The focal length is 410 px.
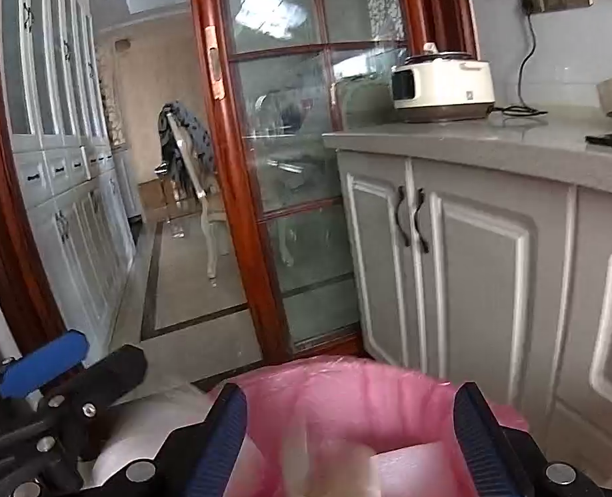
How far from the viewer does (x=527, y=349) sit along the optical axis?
562 mm

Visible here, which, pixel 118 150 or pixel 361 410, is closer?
pixel 361 410

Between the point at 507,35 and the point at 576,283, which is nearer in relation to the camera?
the point at 576,283

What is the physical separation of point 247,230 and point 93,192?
1630mm

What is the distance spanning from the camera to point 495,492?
0.242 feet

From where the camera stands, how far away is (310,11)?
1.165 metres

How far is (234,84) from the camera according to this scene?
113.3cm

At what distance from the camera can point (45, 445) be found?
0.110m

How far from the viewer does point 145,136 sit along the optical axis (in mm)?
5076

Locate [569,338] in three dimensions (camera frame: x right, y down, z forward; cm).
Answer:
(35.5, 11.5, 46.6)

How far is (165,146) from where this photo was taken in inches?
97.20

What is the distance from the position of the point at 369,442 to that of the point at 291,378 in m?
0.090

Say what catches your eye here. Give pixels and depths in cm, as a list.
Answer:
- white cooker (440,84): 95.2 cm
- pink liner (280,398): 31.9 cm

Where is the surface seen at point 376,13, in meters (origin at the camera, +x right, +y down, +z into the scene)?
(0.215, -0.807, 1.227)

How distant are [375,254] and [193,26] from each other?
84.7 cm

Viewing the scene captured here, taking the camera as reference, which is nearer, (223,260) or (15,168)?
(15,168)

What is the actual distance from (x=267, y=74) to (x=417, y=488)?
119.2 cm

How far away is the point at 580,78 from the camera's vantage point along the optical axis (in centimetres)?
85.1
